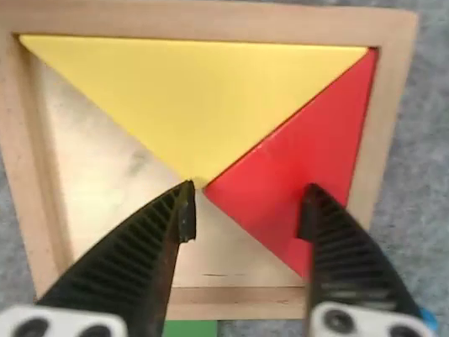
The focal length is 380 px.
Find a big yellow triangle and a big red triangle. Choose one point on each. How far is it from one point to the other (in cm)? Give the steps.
Big yellow triangle: at (199, 102), depth ≈ 11.9 cm
Big red triangle: at (314, 148), depth ≈ 12.8 cm
Offset across the image ≈ 4.1 cm
Depth offset = 12.8 − 11.9 = 0.9 cm
Distance = √(offset across the image² + depth offset²) = √(4.1² + 0.9²) = 4.2 cm
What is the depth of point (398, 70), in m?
0.120
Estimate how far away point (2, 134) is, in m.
0.118
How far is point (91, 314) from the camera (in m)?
0.072
